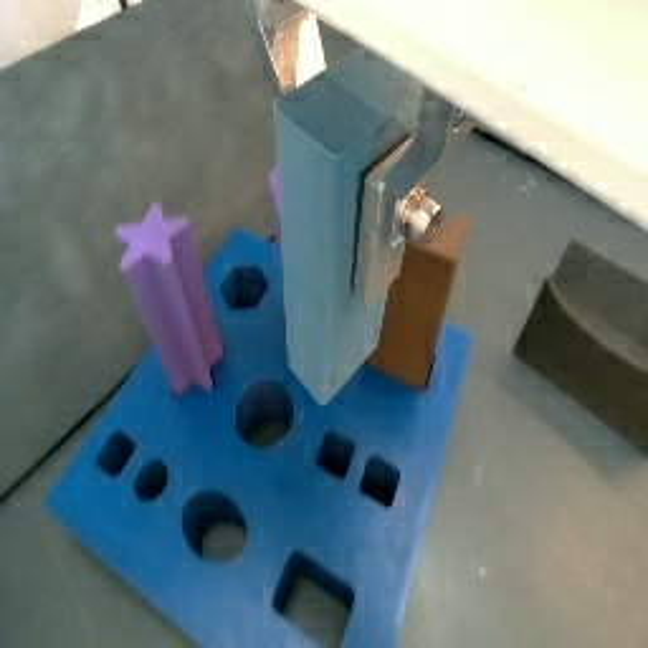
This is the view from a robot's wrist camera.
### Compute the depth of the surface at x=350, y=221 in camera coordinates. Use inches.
The camera is separated from the surface at x=350, y=221 by 5.4 inches.

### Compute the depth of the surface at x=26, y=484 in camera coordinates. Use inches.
The camera is separated from the surface at x=26, y=484 by 12.6 inches.

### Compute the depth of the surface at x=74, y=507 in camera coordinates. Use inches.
The camera is separated from the surface at x=74, y=507 by 10.2 inches.

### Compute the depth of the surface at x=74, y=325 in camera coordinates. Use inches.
The camera is separated from the surface at x=74, y=325 by 13.3 inches.

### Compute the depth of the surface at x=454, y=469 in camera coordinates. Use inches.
The camera is separated from the surface at x=454, y=469 by 12.5 inches.

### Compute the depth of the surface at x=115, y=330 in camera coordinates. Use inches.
The camera is separated from the surface at x=115, y=330 by 14.0 inches.

